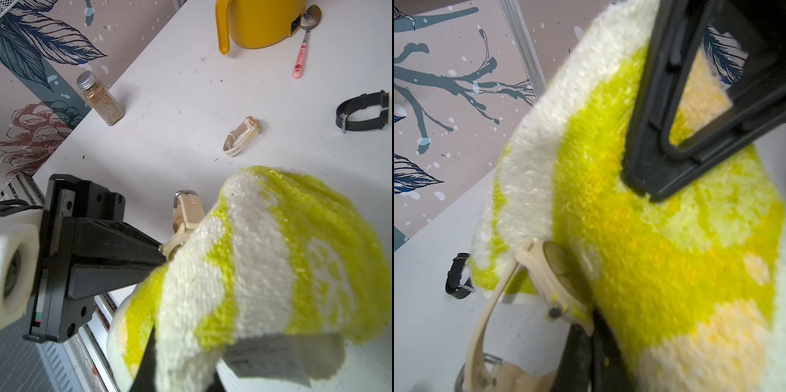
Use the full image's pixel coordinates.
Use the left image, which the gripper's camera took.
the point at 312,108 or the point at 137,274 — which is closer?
the point at 137,274

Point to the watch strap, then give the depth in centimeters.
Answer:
(187, 210), 15.1 centimeters

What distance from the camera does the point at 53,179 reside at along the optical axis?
0.143 meters

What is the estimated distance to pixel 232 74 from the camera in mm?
484

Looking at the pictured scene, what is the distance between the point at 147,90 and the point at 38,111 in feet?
1.025

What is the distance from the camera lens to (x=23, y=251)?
83 mm

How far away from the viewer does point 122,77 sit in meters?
0.629

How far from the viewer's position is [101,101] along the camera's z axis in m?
0.490

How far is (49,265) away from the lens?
13.2 centimetres

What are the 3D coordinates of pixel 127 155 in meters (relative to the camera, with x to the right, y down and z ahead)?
(-0.156, -0.086, 0.485)

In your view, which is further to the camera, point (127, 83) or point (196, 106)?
point (127, 83)

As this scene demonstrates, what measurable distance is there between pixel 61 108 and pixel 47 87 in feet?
0.201

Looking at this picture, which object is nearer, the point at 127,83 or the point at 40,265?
the point at 40,265

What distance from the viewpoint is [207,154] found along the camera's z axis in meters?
0.418

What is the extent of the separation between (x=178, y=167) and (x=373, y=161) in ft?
0.975

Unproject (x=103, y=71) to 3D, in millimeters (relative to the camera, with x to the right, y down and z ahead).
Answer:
(-289, -361, 658)

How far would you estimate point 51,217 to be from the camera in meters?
0.140

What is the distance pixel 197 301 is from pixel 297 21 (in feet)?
1.881
